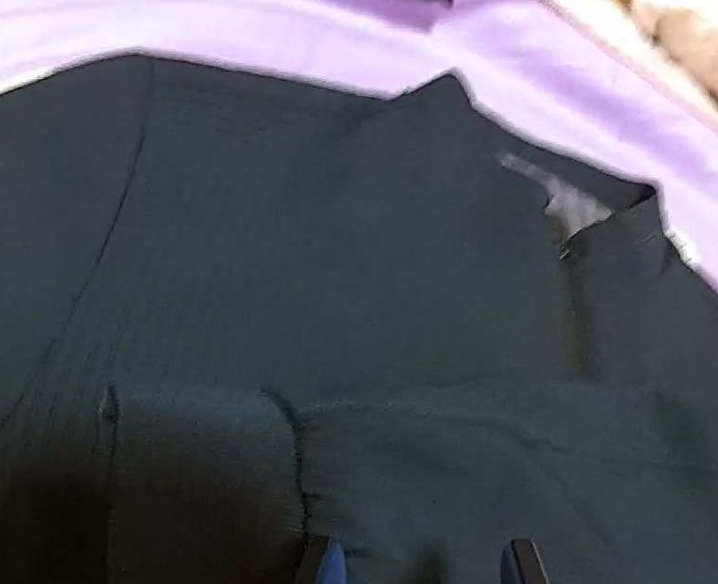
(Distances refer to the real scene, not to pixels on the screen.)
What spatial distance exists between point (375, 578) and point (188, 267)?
105 millimetres

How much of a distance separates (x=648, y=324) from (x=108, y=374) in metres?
0.24

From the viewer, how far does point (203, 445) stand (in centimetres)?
13.6

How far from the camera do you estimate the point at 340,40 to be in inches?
13.03

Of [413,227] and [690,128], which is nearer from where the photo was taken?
[413,227]

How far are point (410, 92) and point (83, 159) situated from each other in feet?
0.56

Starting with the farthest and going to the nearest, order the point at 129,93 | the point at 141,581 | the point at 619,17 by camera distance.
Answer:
the point at 619,17
the point at 129,93
the point at 141,581

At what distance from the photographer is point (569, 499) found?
0.591ft

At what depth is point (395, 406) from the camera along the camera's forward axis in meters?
0.17

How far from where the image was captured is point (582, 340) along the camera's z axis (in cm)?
24.1

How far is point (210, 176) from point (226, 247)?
0.106 ft

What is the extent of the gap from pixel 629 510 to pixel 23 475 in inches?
7.88

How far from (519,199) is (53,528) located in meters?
0.24

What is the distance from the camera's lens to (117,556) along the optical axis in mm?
110

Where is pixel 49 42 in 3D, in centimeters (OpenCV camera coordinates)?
(-15.0, -12.7, 23.3)

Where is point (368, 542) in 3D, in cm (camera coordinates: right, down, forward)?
(0.2, 6.7, 14.7)

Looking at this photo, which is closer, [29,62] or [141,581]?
[141,581]

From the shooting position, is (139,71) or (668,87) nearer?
(139,71)

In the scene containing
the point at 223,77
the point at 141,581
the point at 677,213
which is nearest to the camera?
the point at 141,581

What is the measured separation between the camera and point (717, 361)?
10.97 inches

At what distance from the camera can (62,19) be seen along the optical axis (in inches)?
9.70

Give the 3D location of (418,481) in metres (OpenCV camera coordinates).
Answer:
(0.017, 0.056, 0.165)

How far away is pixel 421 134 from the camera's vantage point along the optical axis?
271 millimetres
